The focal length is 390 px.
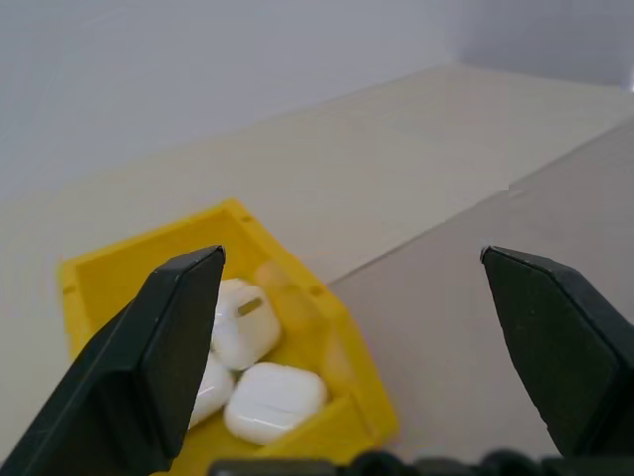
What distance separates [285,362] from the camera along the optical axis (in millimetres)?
233

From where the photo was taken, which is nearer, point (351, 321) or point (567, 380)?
point (567, 380)

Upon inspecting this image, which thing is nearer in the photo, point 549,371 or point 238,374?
point 549,371

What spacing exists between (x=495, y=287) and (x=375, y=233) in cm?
25.6

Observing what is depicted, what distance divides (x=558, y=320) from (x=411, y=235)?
0.276 metres

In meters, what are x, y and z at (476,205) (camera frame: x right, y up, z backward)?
(0.154, 0.031, -0.378)

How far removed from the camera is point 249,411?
19.2 centimetres

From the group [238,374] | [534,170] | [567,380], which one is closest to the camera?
[567,380]

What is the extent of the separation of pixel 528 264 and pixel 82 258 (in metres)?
0.243

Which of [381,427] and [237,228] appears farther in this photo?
[237,228]

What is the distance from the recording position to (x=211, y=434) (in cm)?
20.6

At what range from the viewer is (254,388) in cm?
20.3

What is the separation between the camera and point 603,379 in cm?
6.1

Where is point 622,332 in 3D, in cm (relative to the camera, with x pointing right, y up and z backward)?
(5.0, -1.5, -6.3)

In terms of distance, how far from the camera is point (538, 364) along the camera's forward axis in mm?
77

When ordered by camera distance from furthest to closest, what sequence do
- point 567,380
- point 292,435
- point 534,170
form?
point 534,170 > point 292,435 > point 567,380

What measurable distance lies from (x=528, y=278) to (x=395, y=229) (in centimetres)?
27.5

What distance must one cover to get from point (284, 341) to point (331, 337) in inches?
2.64

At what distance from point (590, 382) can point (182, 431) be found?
2.80 inches

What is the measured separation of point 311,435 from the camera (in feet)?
0.542

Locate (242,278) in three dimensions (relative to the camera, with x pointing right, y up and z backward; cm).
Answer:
(-5.3, -2.9, -27.9)

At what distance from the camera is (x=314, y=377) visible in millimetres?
206

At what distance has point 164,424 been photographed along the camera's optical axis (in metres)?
0.065
